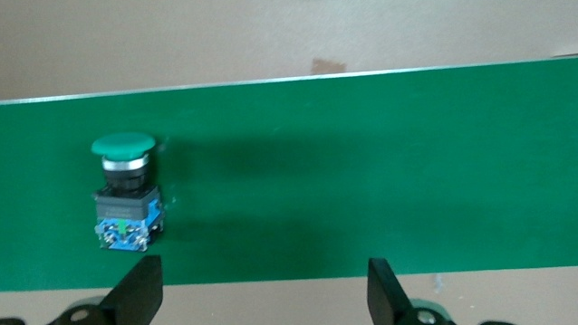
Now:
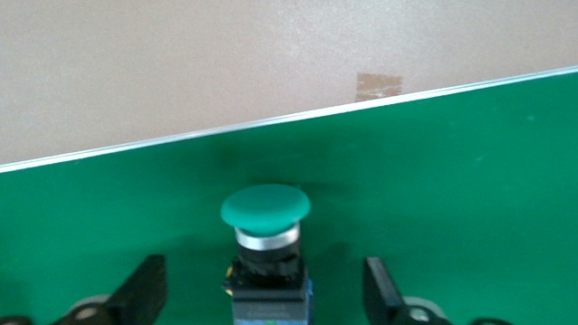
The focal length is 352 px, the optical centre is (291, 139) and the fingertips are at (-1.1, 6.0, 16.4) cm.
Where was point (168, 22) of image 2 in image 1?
[174, 5]
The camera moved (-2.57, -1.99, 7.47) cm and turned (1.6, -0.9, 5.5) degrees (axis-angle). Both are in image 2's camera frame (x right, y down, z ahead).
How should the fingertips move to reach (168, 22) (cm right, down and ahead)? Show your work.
Same point in image 1: (174, 5)
Lens distortion: small
With the camera's turn undone = (174, 5) rotated by (-1.6, 0.9, -5.5) degrees = (170, 28)
Parallax in y = 28 - 22 = 6 px, too small to triangulate
Depth: about 23.0 cm
Right of the camera: about -8.1 cm
Down from the camera: about -7.8 cm
Offset = (right, down, depth) - fingertips = (-8.1, -7.8, 23.0) - (-1.1, 6.0, 16.4) = (-7.0, -13.8, 6.6) cm
Between the fingers? no
